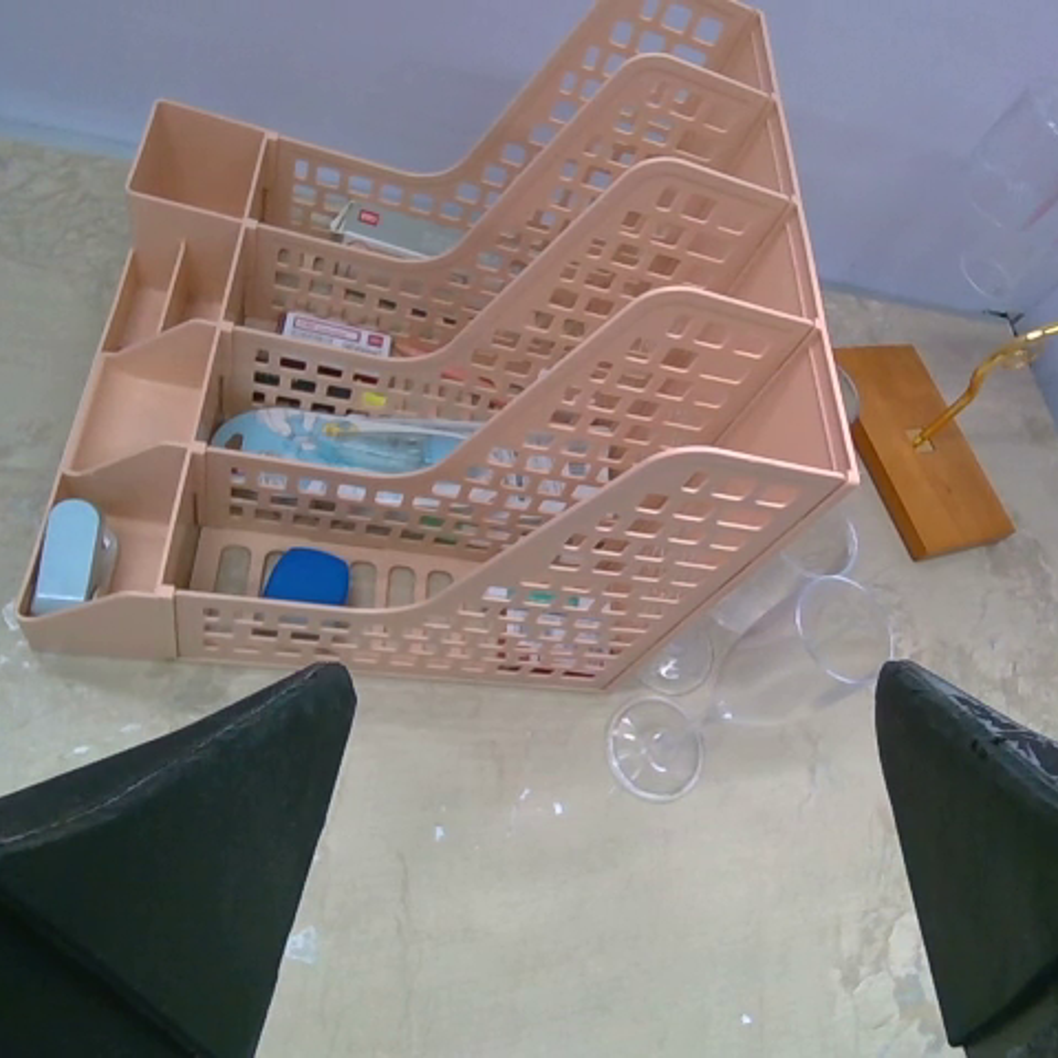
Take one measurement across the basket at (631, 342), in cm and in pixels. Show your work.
True span ≈ 39.3 cm
Opposite edges: (62, 459), (816, 299)
Span in pixels = sqrt((816 - 62)^2 + (459 - 299)^2) = 771 px
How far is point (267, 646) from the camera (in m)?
0.451
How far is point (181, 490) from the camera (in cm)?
41.9
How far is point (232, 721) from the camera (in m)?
0.109
